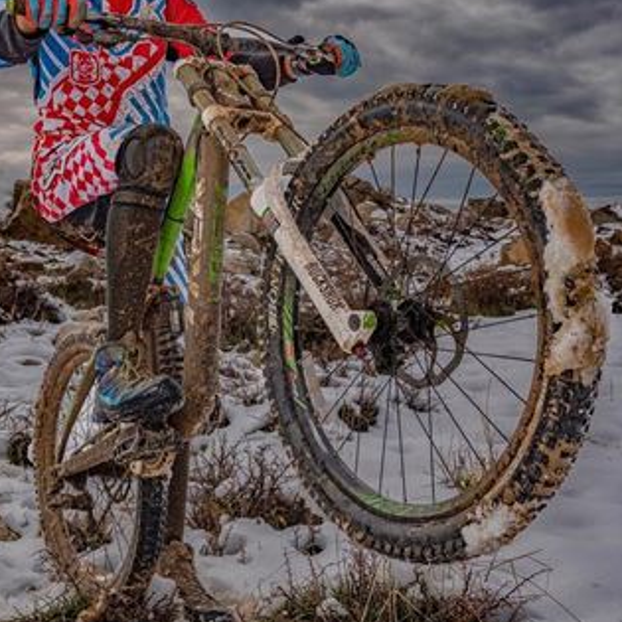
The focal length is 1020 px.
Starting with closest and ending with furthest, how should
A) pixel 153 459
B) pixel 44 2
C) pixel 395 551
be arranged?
1. pixel 395 551
2. pixel 44 2
3. pixel 153 459

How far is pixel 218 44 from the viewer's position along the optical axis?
7.45 ft

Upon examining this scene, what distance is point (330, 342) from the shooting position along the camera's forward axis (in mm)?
2401

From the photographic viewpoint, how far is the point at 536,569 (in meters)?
2.38

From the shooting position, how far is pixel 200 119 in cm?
237

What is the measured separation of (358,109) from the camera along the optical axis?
1.85m

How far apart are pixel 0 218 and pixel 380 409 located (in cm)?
136

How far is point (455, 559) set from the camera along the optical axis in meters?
1.66

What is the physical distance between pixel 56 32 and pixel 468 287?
3.45 feet

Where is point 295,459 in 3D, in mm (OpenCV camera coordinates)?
(-32, 291, 2030)

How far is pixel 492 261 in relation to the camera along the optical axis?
1723 millimetres

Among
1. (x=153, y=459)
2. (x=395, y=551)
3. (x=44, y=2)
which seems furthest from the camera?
(x=153, y=459)

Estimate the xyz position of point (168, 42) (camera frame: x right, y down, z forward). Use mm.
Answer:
(-377, -713, 2675)

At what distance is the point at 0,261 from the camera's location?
6.58 meters

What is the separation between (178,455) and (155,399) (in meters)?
0.54

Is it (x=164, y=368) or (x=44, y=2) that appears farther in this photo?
(x=164, y=368)

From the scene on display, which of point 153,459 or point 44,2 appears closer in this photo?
point 44,2

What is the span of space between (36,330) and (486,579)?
171 inches

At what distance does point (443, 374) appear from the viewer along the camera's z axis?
69.2 inches

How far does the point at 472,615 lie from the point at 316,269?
930mm

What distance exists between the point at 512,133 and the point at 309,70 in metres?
0.84

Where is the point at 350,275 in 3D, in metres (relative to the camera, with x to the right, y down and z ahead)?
(0.08, -0.07, 2.00)
